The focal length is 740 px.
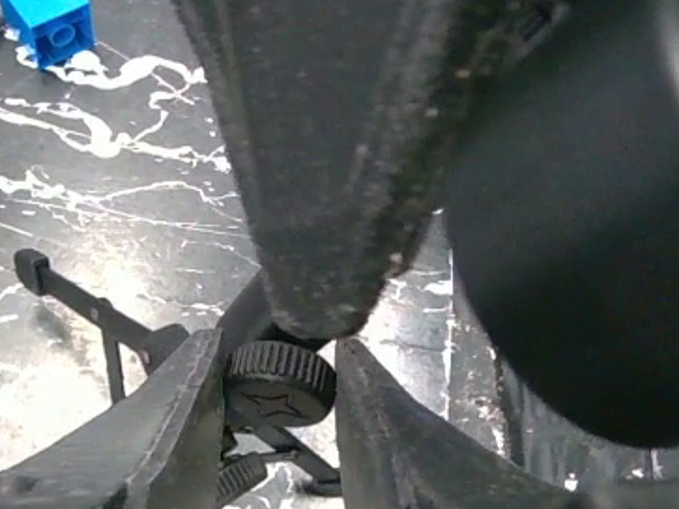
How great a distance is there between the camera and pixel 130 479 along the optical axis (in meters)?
0.07

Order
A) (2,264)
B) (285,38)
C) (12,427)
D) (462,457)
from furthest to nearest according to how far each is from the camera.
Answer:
(2,264)
(12,427)
(462,457)
(285,38)

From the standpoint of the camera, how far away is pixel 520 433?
13.58 inches

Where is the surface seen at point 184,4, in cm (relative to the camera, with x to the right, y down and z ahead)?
(-1.5, -2.4, 7.0)

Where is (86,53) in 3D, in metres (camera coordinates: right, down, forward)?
(-0.131, -0.104, 0.371)

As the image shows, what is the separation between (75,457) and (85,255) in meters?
0.26

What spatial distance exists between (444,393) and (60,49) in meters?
0.25

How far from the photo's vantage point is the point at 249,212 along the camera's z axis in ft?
0.24

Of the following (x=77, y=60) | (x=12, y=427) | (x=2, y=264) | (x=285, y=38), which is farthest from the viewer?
(x=77, y=60)

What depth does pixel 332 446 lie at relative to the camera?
0.32 meters

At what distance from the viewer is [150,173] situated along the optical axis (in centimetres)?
35.1

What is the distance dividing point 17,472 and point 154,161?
0.29 meters

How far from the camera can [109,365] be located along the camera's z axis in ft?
0.99

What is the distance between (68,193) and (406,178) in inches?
12.21

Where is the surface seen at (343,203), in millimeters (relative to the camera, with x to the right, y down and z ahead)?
(0, -4, 61)

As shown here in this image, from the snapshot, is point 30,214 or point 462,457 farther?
point 30,214

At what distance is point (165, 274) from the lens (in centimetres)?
33.1

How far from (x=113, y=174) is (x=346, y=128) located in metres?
0.31

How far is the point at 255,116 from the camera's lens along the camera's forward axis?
68 millimetres

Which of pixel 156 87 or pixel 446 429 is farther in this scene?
pixel 156 87

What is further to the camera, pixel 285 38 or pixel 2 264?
pixel 2 264

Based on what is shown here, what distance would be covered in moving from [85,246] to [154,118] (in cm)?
7.7

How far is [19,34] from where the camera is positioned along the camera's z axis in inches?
14.05
